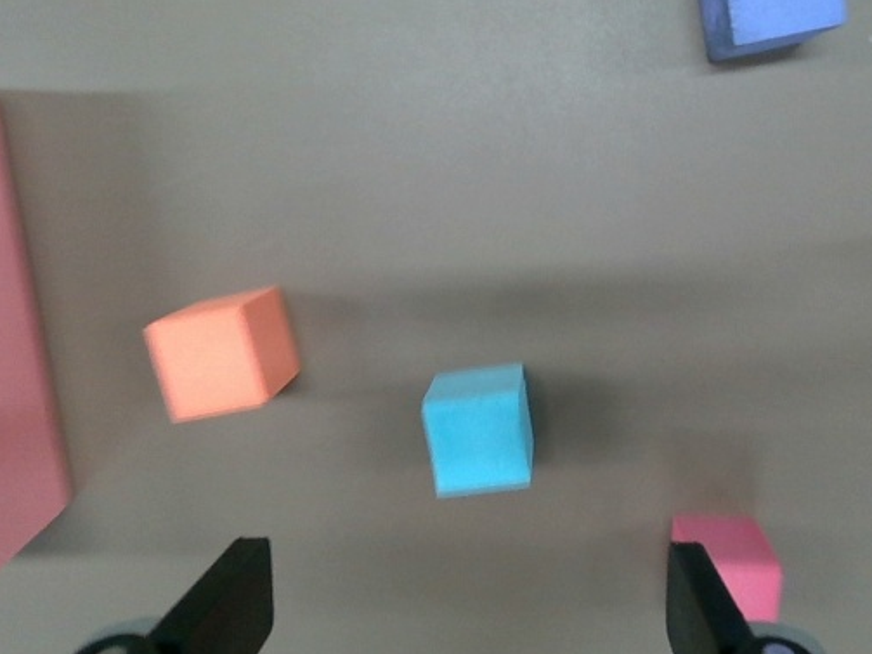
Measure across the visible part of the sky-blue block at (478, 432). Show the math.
Physical size ≈ 8.1 cm
Edges: (470, 369), (486, 491)
Size in the image = √((486 - 470)² + (491 - 369)²) = 123 px
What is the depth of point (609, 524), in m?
0.482
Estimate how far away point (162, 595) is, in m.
0.511
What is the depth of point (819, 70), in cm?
41.0
